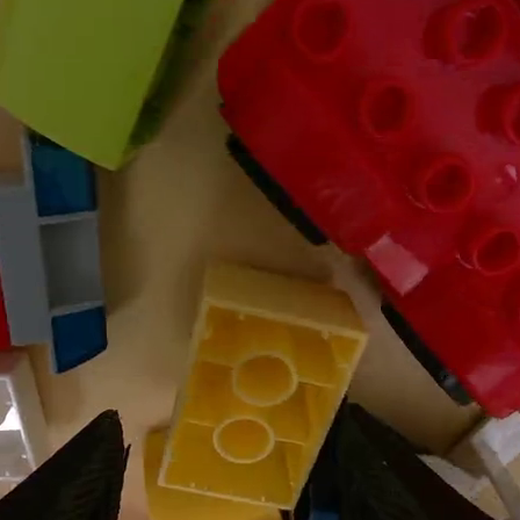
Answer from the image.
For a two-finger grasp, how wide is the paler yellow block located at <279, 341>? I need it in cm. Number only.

3.1

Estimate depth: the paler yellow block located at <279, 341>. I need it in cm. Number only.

8.7

